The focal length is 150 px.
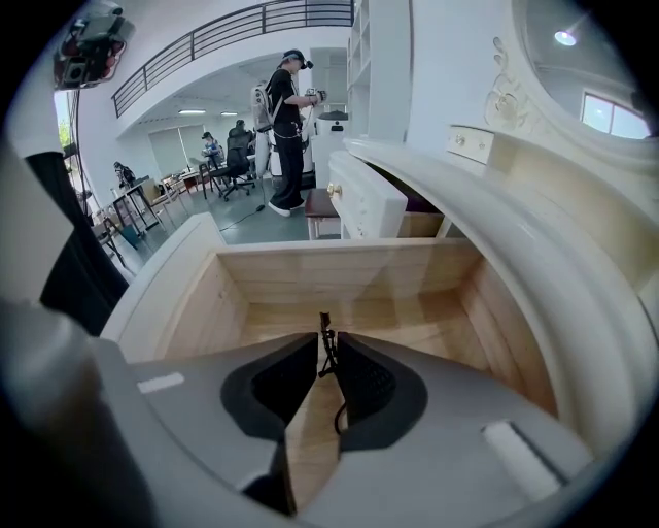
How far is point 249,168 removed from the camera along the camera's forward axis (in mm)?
2348

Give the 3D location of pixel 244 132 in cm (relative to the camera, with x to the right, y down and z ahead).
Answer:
(-140.4, -213.7, 197.9)

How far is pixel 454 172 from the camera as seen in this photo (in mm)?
77

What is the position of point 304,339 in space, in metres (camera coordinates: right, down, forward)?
(-0.015, 0.051, 0.092)

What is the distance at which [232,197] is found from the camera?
226.3cm

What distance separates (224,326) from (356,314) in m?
0.128

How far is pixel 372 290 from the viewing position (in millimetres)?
152

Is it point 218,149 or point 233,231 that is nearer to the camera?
point 233,231

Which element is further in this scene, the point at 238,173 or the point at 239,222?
the point at 238,173

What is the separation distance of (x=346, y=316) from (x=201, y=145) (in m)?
4.117

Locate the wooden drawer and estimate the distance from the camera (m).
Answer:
[238,300], 0.141 m

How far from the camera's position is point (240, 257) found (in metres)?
0.118

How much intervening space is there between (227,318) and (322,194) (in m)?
0.992

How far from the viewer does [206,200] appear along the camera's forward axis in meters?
2.310

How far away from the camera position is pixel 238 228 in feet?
5.050

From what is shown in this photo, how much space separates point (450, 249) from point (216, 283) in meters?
0.208

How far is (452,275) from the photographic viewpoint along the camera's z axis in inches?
5.87

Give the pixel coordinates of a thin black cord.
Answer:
(325, 326)
